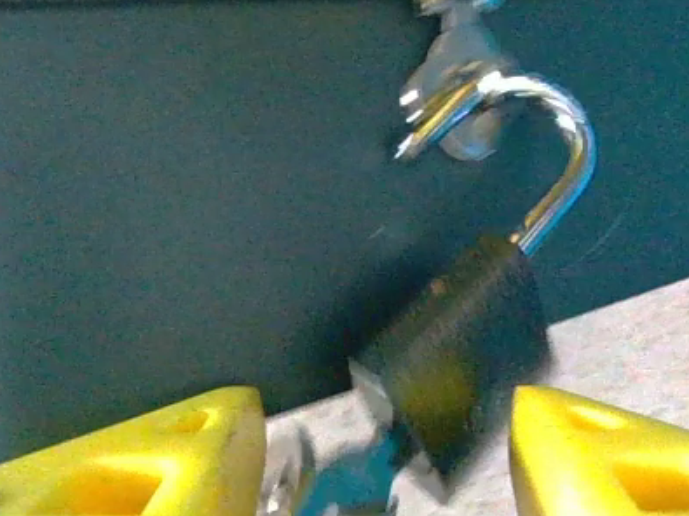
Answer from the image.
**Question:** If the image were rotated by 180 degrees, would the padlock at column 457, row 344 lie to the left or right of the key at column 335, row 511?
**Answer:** Left

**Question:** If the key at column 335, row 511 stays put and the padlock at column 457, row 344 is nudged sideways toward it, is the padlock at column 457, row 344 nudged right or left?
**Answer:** Left

